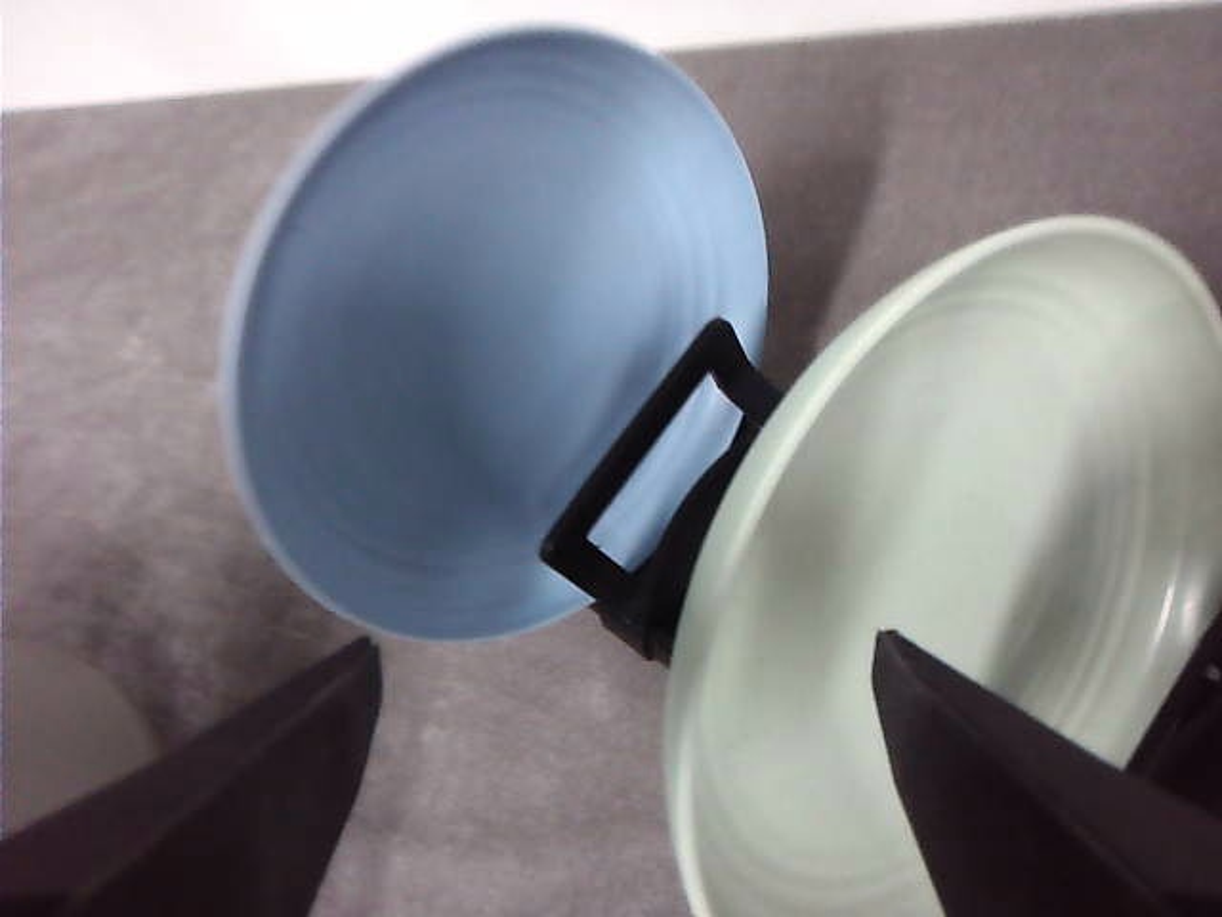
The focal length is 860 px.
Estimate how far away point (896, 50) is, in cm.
42.2
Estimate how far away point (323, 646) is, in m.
0.391
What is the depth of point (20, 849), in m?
0.072
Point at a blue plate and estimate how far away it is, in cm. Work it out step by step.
Location: (485, 262)
Opposite edges: (298, 584), (664, 61)
Span in pixels = √((664 − 298)² + (584 − 61)²) = 638 px
True span ≈ 18.9 cm
Depth = focal length × true span / span in pixels = 860 × 18.9 / 638 = 25.5 cm
